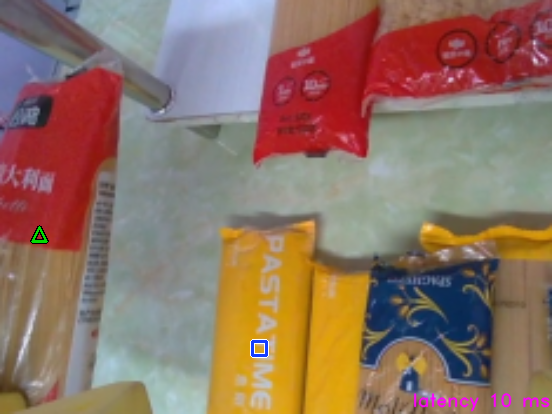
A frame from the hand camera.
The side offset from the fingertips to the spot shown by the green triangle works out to 16.2 centimeters left.
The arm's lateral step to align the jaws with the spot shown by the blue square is 5.4 centimeters left.
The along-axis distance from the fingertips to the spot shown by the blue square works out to 19.6 centimeters.
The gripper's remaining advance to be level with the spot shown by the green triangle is 15.0 centimeters.
